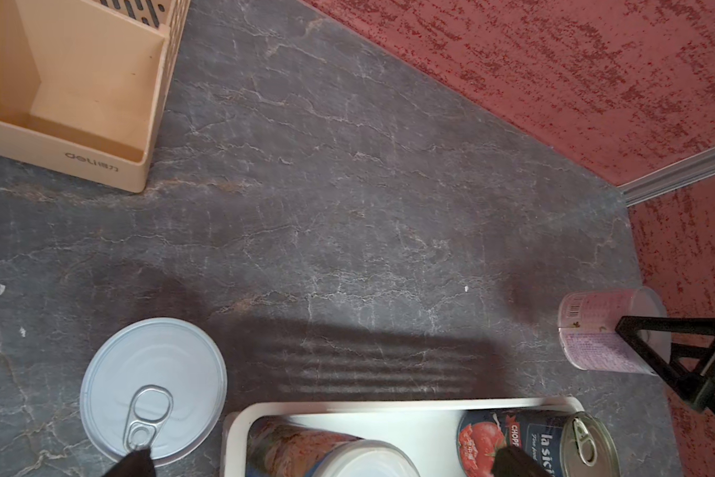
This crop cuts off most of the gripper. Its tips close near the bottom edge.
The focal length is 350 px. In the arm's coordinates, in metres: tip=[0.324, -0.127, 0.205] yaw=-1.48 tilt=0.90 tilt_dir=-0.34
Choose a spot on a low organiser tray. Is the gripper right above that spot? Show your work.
Low organiser tray: at (416, 426)
Going straight down, the gripper lands at: (225, 429)
Offset right in the image ≈ 0.202 m
Offset up in the image ≈ -0.011 m
Image right, in the arm's axes = (cos(yaw), sin(yaw)) = (cos(-1.48), sin(-1.48)) = (0.091, -0.996)
Image up, in the arm's axes = (-sin(yaw), cos(yaw)) = (0.996, 0.091)
Move = offset right × image right + offset up × image up = 0.202 × (0.091, -0.996) + (-0.011) × (0.996, 0.091) = (0.007, -0.202) m
Target = tip + move = (0.324, -0.127) + (0.007, -0.202) = (0.331, -0.329) m
Distance to move = √(0.007² + (-0.202)²) = 0.202 m
Lined up (within 0.02 m)? 0.202 ≥ 0.02, so no
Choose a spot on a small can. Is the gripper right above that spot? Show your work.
Small can: at (566, 441)
Going straight down, the gripper lands at: (225, 429)
Offset right in the image ≈ 0.261 m
Offset up in the image ≈ -0.018 m
Image right, in the arm's axes = (cos(yaw), sin(yaw)) = (cos(-1.48), sin(-1.48)) = (0.091, -0.996)
Image up, in the arm's axes = (-sin(yaw), cos(yaw)) = (0.996, 0.091)
Move = offset right × image right + offset up × image up = 0.261 × (0.091, -0.996) + (-0.018) × (0.996, 0.091) = (0.006, -0.262) m
Target = tip + move = (0.324, -0.127) + (0.006, -0.262) = (0.330, -0.389) m
Distance to move = √(0.006² + (-0.262)²) = 0.262 m
Lined up (within 0.02 m)? 0.262 ≥ 0.02, so no
